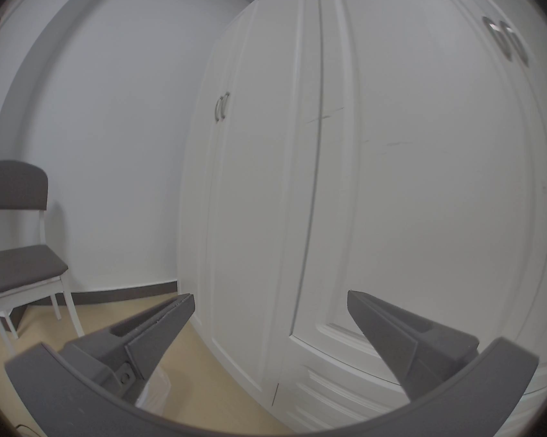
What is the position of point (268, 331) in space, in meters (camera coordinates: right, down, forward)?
(-0.009, 0.275, 0.363)

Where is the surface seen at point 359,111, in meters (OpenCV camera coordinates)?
(0.142, -0.174, 0.225)

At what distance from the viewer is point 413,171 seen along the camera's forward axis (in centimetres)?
18.1

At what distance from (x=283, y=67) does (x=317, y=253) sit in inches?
17.90

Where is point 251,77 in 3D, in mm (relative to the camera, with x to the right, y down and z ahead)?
(-65, -444, 423)

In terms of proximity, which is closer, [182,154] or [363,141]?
[363,141]

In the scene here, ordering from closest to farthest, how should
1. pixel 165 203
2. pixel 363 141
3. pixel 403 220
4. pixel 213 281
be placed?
pixel 403 220 → pixel 363 141 → pixel 213 281 → pixel 165 203

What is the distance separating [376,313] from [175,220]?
1.168 m

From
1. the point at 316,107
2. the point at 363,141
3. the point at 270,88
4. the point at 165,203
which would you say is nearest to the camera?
the point at 363,141

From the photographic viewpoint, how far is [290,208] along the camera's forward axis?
0.326 m

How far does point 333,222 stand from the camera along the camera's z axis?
26.6 centimetres

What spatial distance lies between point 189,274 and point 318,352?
26.26 inches

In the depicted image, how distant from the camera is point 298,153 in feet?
1.020

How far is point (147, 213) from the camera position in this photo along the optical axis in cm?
87.1

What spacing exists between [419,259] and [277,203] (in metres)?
0.269

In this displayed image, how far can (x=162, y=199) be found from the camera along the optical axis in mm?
933

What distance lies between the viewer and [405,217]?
191 millimetres

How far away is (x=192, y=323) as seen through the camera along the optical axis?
75.2 centimetres

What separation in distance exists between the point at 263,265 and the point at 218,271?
0.732ft

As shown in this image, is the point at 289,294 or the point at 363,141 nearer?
the point at 363,141

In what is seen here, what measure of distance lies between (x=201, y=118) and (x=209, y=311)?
844 mm

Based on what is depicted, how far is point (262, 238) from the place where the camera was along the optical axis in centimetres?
38.1
